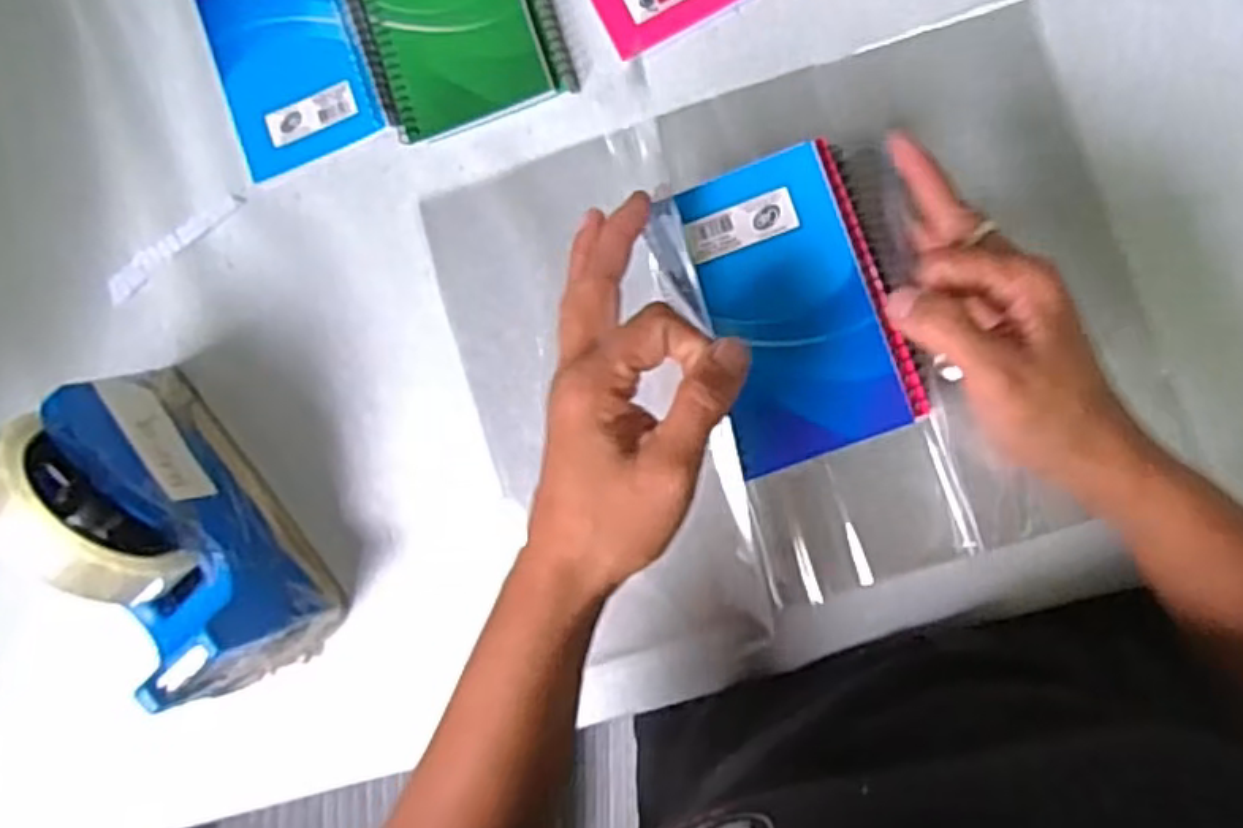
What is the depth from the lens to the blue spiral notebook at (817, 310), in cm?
41.7
